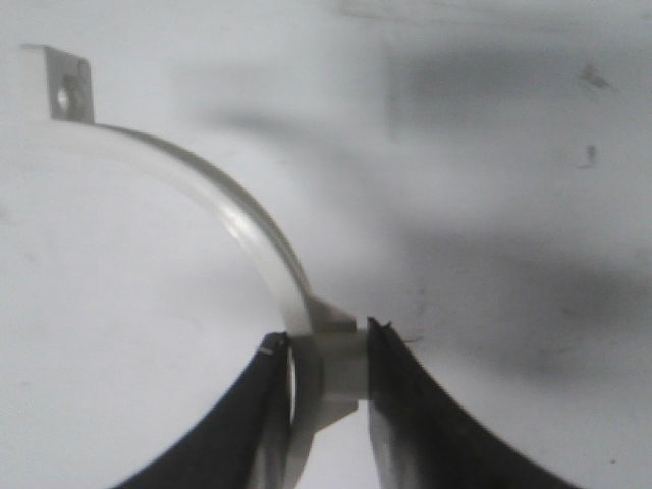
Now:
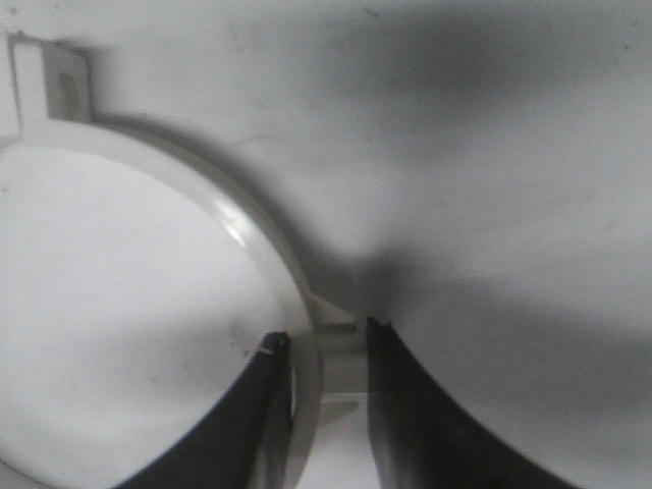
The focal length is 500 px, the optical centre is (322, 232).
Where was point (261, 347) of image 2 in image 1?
on the gripper
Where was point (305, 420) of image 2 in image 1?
moved
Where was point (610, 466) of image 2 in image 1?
[237, 331]
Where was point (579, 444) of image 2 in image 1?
[214, 312]
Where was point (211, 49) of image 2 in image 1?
out of view
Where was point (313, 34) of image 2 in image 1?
out of view
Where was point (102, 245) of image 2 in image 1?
out of view
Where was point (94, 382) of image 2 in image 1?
out of view
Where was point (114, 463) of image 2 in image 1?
out of view
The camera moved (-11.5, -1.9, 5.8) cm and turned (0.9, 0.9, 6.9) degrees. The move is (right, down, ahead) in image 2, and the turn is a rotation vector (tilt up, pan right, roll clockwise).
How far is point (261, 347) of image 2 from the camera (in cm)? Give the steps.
Match in image 1: it moves with the camera, so can't triangulate
Depth ~ 10.4 cm
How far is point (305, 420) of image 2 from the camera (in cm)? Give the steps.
Match in image 1: it moved, so can't triangulate
Depth ~ 12.0 cm
